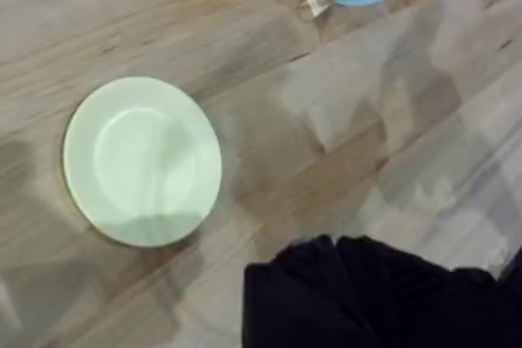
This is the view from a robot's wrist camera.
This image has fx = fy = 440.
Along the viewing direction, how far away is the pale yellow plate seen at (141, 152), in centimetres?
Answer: 30.1 cm
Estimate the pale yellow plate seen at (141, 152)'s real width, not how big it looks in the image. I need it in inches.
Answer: 4.4 in
